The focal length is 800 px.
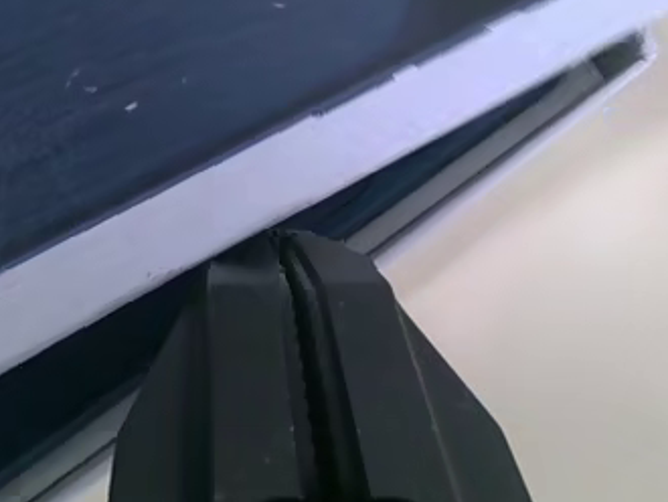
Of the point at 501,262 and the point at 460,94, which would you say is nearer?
the point at 460,94

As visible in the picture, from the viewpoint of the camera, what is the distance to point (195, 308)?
0.074 metres

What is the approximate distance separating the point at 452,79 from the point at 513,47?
0.011 m

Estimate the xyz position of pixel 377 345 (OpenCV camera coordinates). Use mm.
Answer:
(4, 8, 72)

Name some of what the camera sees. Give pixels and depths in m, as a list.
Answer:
- white box [486, 152]: 0.123 m

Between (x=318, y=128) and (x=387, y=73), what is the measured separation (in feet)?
0.043

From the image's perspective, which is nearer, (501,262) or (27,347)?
(27,347)

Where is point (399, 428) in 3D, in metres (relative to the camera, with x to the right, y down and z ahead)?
(0.005, 0.014, 0.066)

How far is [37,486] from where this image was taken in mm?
93

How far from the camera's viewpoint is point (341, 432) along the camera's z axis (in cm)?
6.6

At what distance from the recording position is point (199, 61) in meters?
0.093

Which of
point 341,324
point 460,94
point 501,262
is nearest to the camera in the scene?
point 341,324

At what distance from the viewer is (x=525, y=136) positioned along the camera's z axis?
0.127m

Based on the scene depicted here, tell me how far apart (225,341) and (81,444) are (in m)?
0.035

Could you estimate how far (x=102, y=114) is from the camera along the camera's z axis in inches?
3.44

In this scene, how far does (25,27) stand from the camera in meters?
0.086

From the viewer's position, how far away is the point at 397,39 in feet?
0.335

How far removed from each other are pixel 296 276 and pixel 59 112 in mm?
33
